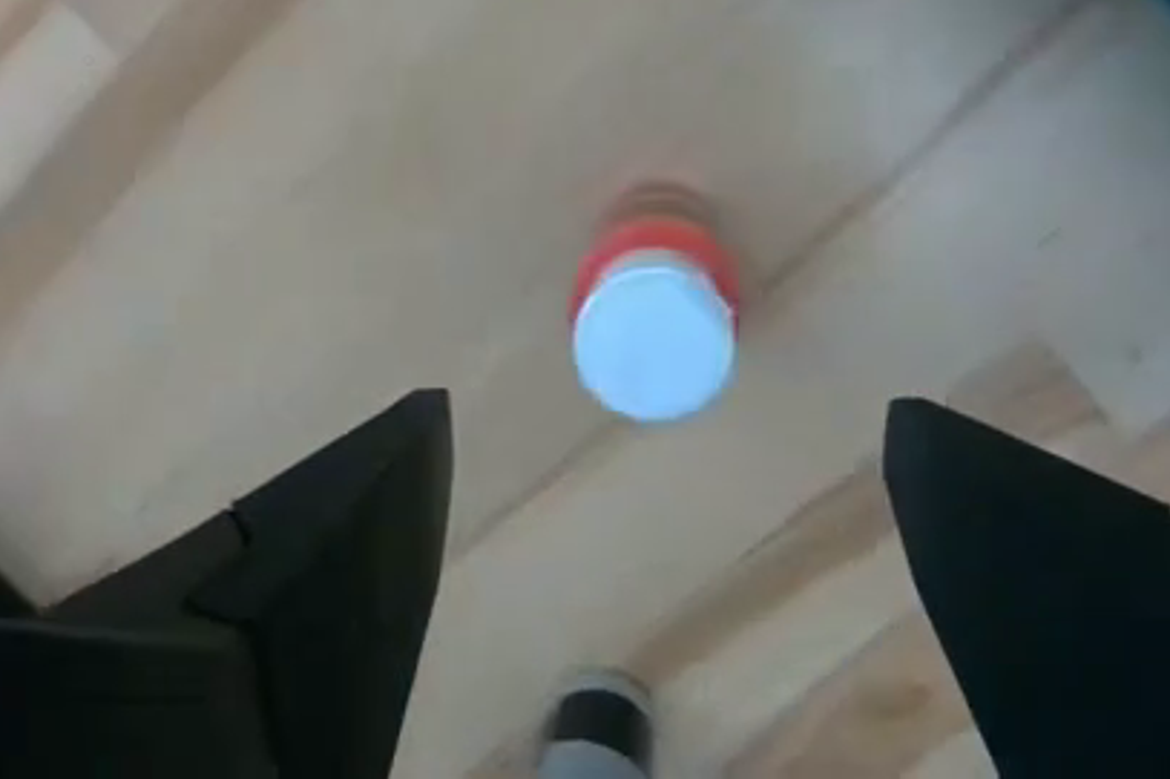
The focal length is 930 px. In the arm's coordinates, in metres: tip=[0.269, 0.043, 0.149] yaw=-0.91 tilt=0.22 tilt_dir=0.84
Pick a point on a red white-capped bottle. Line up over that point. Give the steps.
Red white-capped bottle: at (656, 332)
Going straight down, the gripper lands at: (660, 349)
Error right in the picture ≈ -0.001 m
Error up in the picture ≈ 0.003 m
Picture right, in the arm's axes = (cos(yaw), sin(yaw)) = (cos(-0.91), sin(-0.91)) = (0.614, -0.790)
Picture up, in the arm's axes = (-sin(yaw), cos(yaw)) = (0.790, 0.614)
Move = error right × picture right + error up × picture up = -0.001 × (0.614, -0.790) + 0.003 × (0.790, 0.614) = (0.002, 0.003) m
Goal = tip + move = (0.269, 0.043) + (0.002, 0.003) = (0.271, 0.046) m
Length of the move = √(0.002² + 0.003²) = 0.004 m
Lined up before the move (within 0.02 m)? 0.004 < 0.02, so yes
